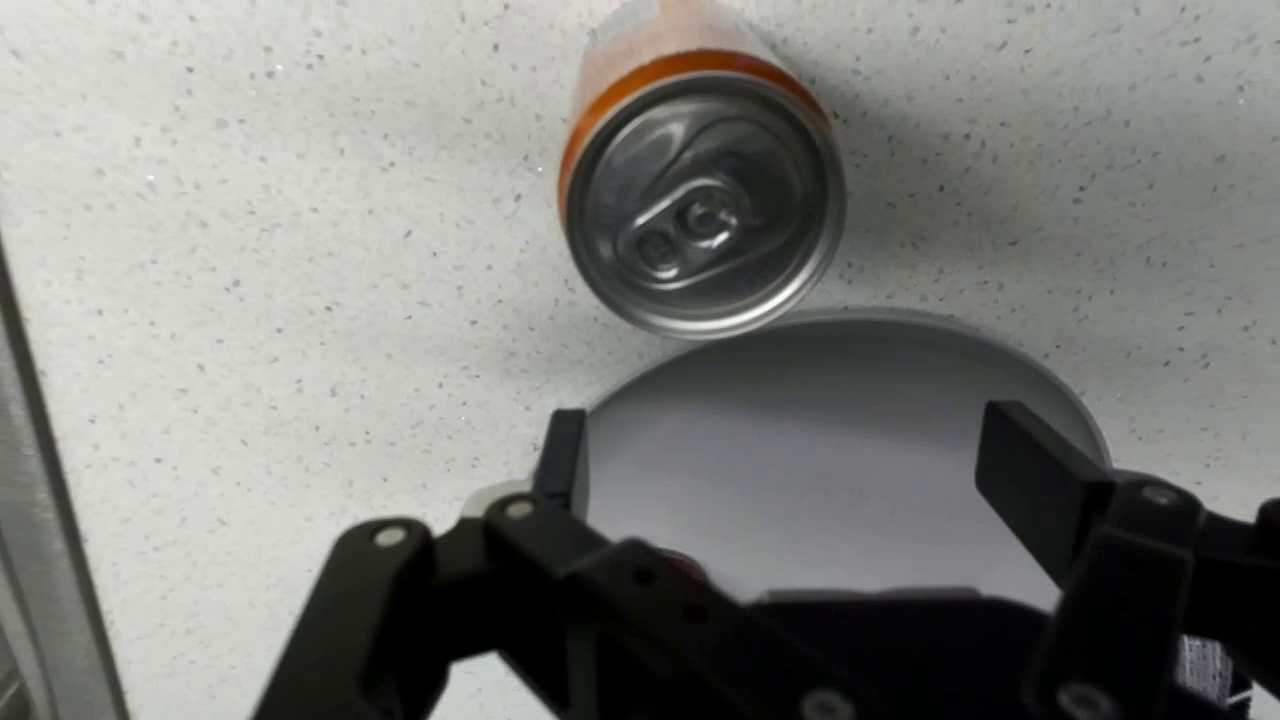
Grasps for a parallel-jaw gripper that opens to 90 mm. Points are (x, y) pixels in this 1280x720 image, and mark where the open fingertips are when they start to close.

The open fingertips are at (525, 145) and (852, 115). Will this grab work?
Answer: Yes

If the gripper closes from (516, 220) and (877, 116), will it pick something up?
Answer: Yes

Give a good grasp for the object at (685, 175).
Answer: [[531, 216], [859, 111]]

